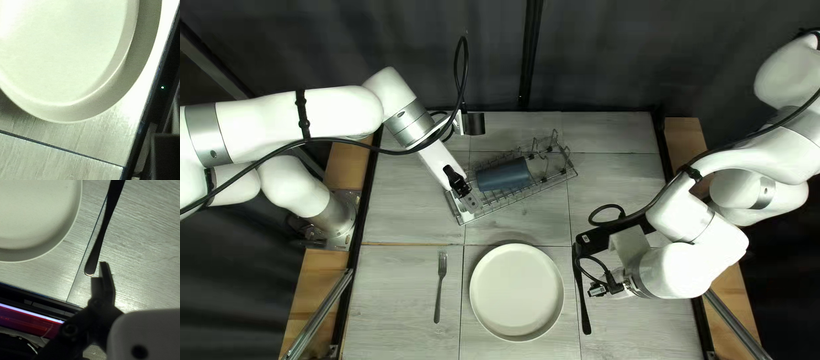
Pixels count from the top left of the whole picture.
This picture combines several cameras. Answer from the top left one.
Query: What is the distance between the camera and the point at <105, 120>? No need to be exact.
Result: 53 cm.
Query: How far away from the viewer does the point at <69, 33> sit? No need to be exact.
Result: 47 cm.
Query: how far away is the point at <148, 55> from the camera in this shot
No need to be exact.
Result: 53 cm.
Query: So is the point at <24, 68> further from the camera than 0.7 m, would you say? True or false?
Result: False.
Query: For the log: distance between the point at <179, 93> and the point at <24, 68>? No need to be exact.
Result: 30 cm.
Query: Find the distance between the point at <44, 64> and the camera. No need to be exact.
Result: 46 cm.
